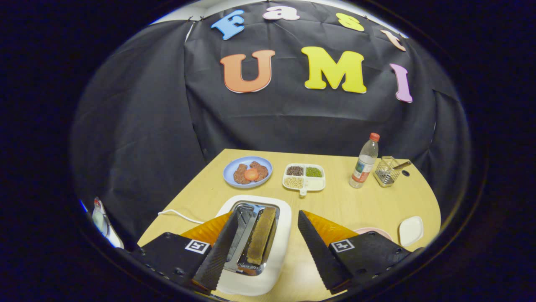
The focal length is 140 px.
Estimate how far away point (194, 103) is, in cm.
70.2
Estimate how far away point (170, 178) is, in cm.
63.9
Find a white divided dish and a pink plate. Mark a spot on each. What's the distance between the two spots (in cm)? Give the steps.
White divided dish: pixel (313, 183), depth ~ 47.1 cm
Pink plate: pixel (363, 230), depth ~ 23.6 cm
Offset in the image plane ~ 14.5 cm
Depth offset = 47.1 - 23.6 = 23.5 cm
Total distance = sqrt(offset in the image plane**2 + depth offset**2) = sqrt(14.5**2 + 23.5**2) = 27.6 cm
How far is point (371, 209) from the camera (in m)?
0.31
